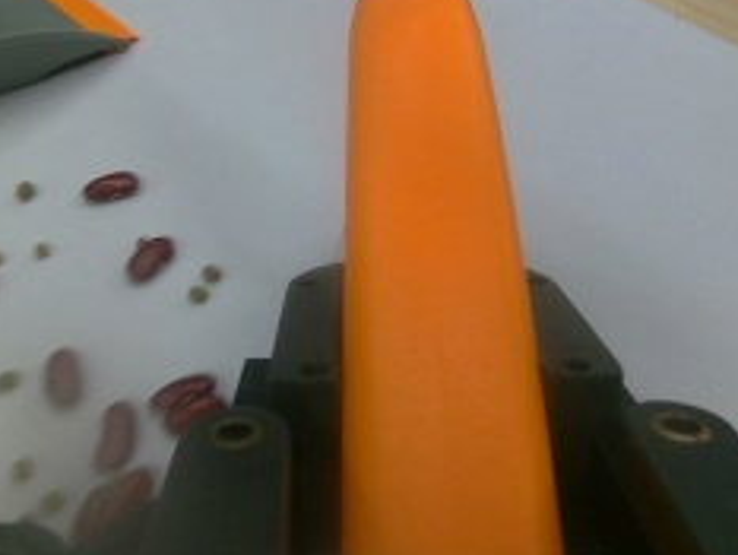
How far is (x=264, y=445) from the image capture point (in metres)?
0.07

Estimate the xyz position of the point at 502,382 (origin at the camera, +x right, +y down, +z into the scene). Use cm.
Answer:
(1.4, 1.1, 7.2)

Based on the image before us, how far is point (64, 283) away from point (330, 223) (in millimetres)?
77

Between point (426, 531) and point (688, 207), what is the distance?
0.622 feet

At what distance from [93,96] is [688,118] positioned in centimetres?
21.0

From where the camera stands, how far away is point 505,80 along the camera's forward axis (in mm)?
255

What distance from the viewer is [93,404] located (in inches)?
6.53

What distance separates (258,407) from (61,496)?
0.330 feet

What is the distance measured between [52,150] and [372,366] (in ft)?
0.60

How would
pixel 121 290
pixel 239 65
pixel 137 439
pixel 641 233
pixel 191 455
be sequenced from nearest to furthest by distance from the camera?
pixel 191 455, pixel 137 439, pixel 121 290, pixel 641 233, pixel 239 65

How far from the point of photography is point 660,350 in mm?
188

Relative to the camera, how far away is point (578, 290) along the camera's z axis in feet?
0.65

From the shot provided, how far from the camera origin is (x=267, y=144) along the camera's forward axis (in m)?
0.23

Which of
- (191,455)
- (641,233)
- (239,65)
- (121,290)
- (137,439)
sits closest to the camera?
(191,455)

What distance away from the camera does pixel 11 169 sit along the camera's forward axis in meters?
0.21

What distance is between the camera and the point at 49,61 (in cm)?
23.4

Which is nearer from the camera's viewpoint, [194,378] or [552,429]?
[552,429]

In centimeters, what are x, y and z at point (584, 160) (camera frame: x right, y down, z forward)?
(7.2, -3.9, 23.2)

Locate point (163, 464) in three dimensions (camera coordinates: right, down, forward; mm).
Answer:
(-48, 43, 158)

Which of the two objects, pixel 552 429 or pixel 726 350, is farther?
pixel 726 350

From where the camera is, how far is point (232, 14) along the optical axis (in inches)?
10.64

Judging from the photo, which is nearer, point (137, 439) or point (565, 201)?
point (137, 439)

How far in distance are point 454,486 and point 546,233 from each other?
15.5 cm
